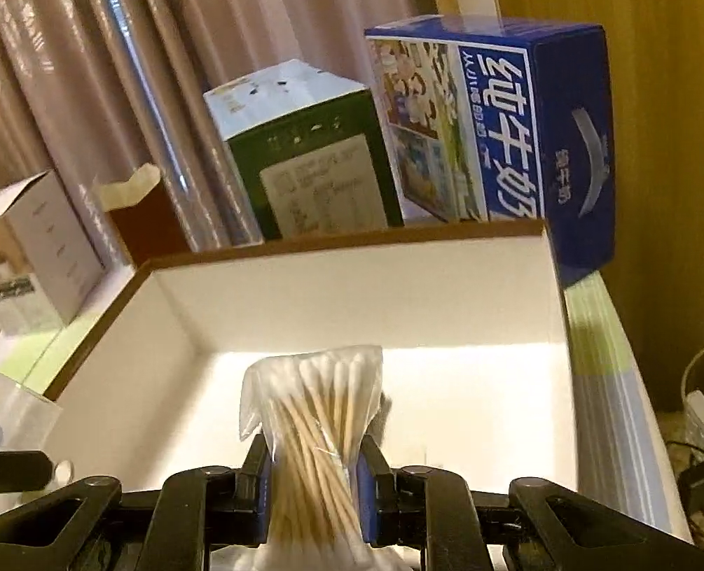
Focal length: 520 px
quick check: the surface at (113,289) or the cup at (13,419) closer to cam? the cup at (13,419)
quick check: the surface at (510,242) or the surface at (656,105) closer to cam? the surface at (510,242)
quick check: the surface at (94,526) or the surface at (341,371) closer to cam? the surface at (94,526)
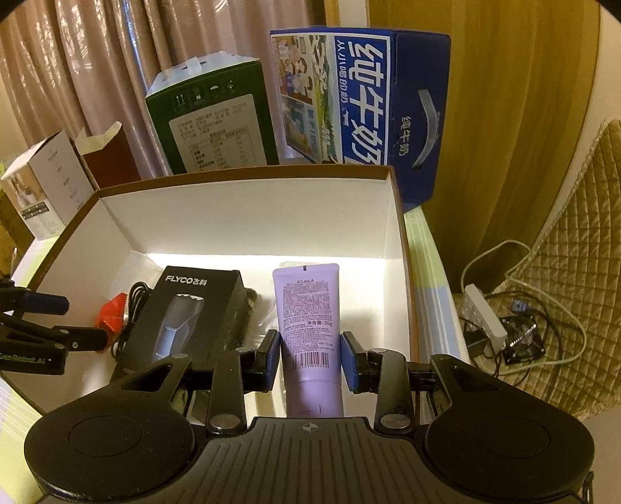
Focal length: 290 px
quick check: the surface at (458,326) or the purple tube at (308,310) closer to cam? the purple tube at (308,310)
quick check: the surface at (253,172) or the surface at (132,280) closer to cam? the surface at (253,172)
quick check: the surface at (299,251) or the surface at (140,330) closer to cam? the surface at (140,330)
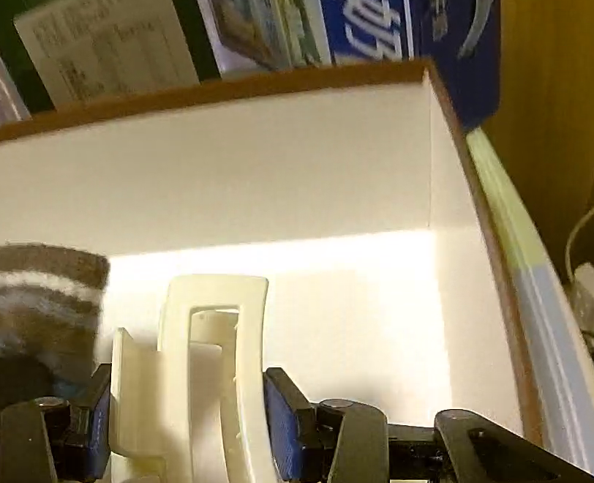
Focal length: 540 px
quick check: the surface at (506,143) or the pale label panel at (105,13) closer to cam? the pale label panel at (105,13)
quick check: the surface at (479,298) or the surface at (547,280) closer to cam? the surface at (479,298)
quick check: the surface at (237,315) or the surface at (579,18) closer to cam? the surface at (237,315)
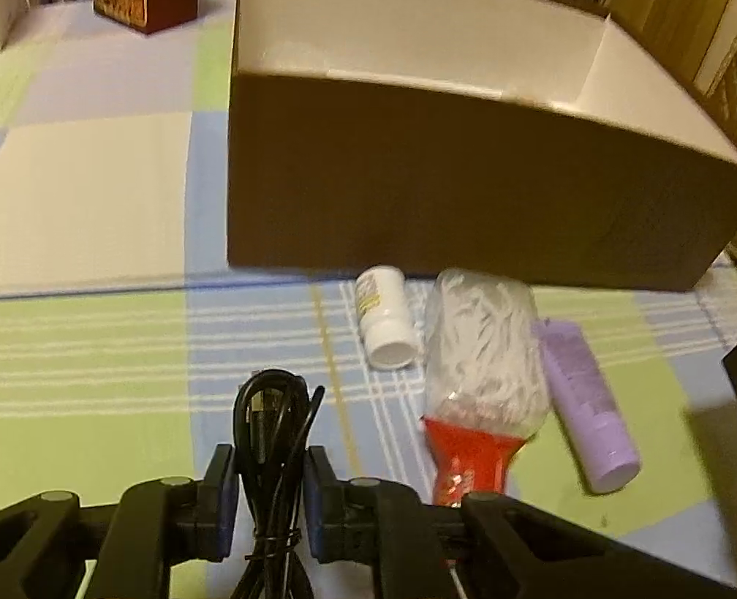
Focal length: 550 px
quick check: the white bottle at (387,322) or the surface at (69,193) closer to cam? the white bottle at (387,322)
